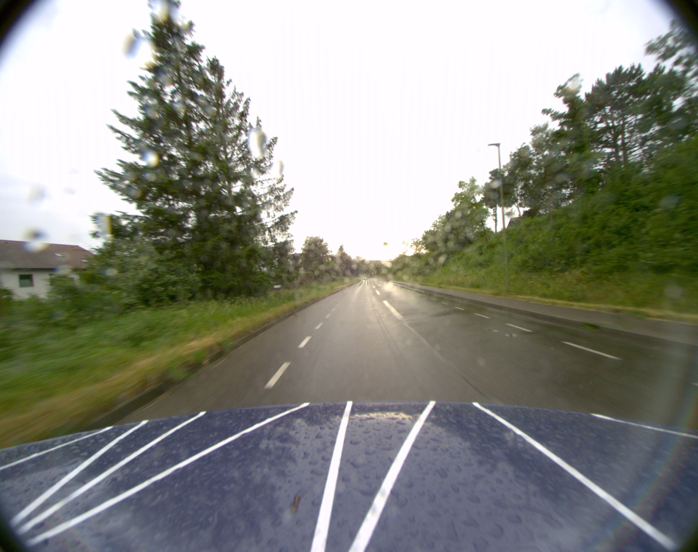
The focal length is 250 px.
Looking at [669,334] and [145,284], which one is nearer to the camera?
[669,334]

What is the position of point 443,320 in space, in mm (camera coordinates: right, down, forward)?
(3239, 1448, 8482)

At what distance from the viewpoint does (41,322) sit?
20.8ft

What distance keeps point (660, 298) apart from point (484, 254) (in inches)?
624

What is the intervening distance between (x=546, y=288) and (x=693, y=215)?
5178mm

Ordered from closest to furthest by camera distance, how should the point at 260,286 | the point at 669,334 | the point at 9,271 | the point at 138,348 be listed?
1. the point at 138,348
2. the point at 669,334
3. the point at 260,286
4. the point at 9,271

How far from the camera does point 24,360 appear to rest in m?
4.09

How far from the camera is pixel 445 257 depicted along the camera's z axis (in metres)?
37.9

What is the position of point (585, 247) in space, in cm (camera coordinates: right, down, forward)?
(1082, -146, 1129)

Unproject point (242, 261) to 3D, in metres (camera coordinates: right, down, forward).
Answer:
(-4.89, -0.77, 11.06)

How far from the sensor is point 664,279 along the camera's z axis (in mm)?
8003

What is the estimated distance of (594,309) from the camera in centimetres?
815

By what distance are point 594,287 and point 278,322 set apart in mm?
12378

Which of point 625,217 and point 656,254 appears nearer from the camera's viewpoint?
point 656,254

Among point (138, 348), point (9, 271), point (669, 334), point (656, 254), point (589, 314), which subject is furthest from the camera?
point (9, 271)

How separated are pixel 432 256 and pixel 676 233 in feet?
104

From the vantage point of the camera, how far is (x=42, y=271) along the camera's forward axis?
2477 cm

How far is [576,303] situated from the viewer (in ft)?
32.5

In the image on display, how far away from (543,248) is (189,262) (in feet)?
60.2

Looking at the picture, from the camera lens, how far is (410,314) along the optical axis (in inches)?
399

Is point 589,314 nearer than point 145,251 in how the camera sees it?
Yes

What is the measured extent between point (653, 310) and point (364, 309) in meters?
9.60

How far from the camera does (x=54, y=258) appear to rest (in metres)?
27.0
